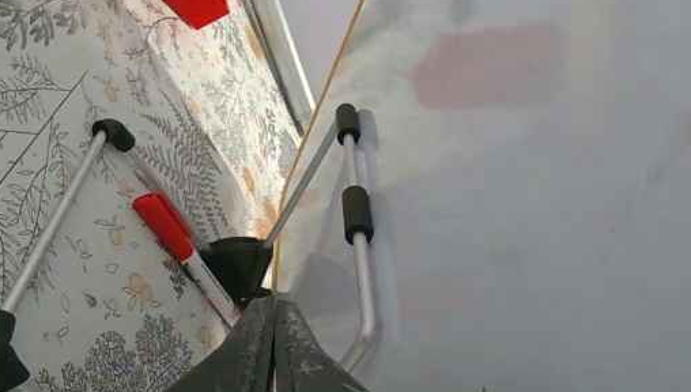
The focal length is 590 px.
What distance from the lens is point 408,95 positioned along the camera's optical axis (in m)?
0.222

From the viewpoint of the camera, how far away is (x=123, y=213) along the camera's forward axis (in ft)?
0.897

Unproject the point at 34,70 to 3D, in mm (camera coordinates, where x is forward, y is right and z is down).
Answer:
(248, -137, -56)

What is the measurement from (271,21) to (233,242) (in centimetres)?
39.5

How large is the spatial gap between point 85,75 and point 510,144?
0.224m

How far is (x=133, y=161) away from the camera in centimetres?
30.1

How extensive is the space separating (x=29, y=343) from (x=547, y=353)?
166mm

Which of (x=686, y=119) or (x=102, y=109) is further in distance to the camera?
(x=102, y=109)

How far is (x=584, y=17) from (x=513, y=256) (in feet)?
0.197

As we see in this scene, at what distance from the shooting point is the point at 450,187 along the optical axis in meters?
0.170

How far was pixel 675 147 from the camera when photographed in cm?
10.9

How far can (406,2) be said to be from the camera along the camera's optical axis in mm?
262

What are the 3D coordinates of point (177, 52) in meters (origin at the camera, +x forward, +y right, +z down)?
(0.420, -0.122, -0.104)

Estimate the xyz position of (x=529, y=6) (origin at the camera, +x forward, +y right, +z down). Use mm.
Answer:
(172, 50, -52)

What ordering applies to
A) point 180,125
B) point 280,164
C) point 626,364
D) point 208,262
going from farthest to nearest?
point 280,164, point 180,125, point 208,262, point 626,364

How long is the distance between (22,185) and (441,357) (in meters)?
0.170

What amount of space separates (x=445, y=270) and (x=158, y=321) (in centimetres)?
16.7

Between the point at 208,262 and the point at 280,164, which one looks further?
the point at 280,164

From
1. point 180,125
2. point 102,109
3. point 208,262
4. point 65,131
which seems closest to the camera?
point 65,131

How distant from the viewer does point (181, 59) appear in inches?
16.67

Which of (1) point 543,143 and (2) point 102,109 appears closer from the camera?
(1) point 543,143

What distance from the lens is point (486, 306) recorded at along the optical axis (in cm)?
13.5

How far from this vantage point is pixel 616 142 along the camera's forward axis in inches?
4.78
